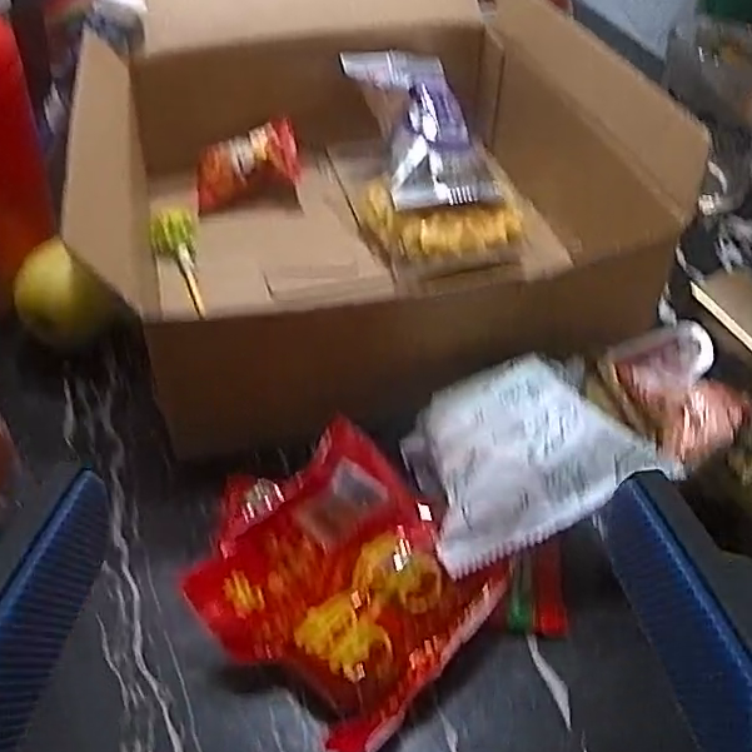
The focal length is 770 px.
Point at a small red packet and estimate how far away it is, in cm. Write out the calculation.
Position in the image: (249, 165)
Edge pixels: (196, 177), (299, 152)
Size in the image = √((299 − 196)² + (177 − 152)²) = 106 px
Actual size ≈ 6.4 cm
Distance = focal length × actual size ÷ size in the image = 770 × 6.4 ÷ 106 = 46.5 cm
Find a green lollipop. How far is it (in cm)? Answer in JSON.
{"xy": [174, 234], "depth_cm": 42.1}
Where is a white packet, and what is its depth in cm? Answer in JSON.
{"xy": [531, 459], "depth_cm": 25.2}
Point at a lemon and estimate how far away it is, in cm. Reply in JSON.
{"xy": [61, 290], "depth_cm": 34.7}
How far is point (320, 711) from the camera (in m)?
0.239
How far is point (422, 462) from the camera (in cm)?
31.0
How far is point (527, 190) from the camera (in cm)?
47.4
